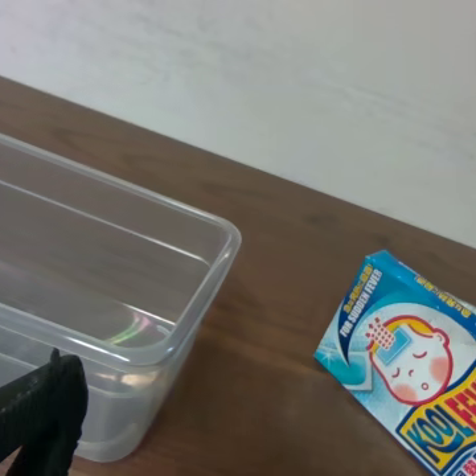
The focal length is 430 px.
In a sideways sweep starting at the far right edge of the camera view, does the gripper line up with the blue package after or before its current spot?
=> Before.
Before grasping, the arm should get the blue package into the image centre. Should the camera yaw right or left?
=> Right.
